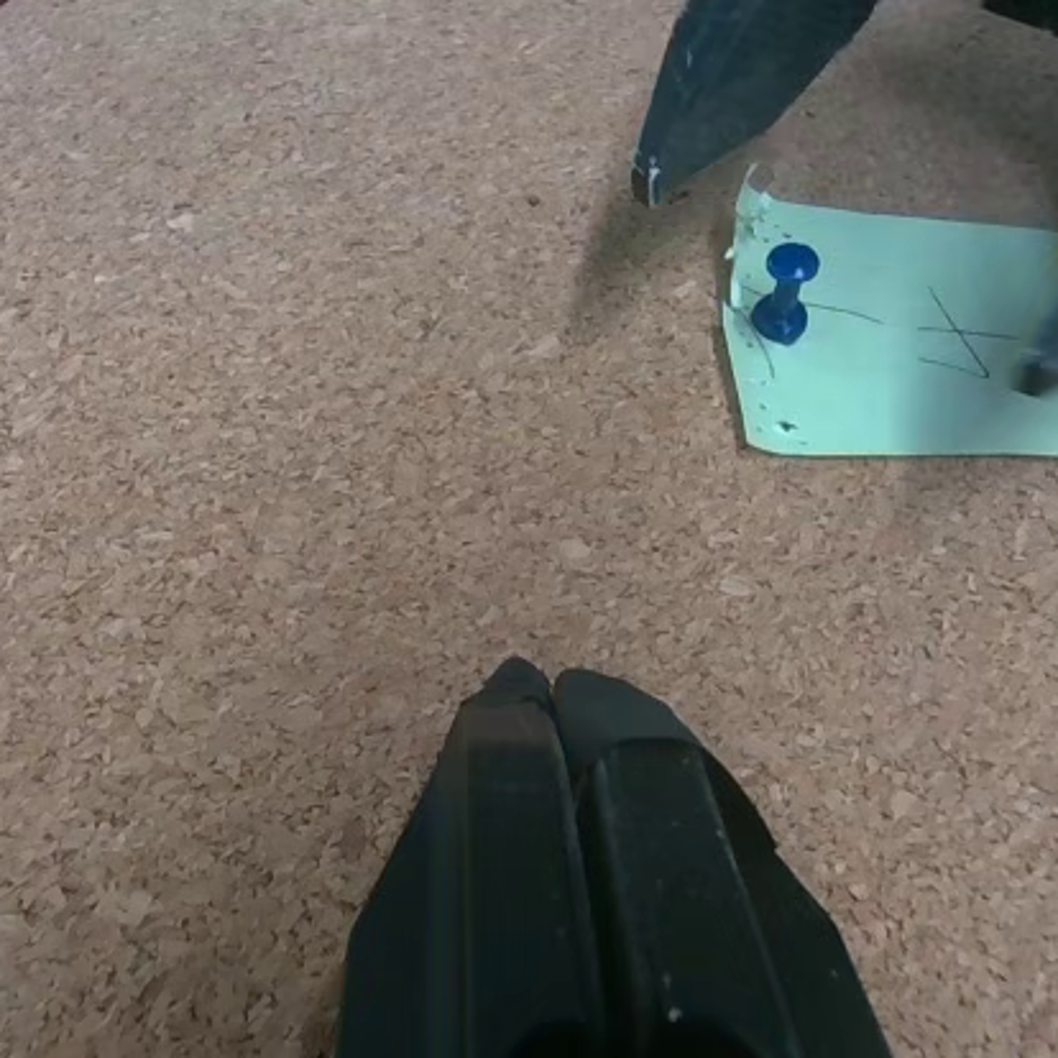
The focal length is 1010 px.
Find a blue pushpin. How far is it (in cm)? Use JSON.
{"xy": [778, 318], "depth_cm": 14.0}
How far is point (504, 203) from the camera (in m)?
0.16
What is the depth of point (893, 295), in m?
0.15
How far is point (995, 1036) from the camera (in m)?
0.09
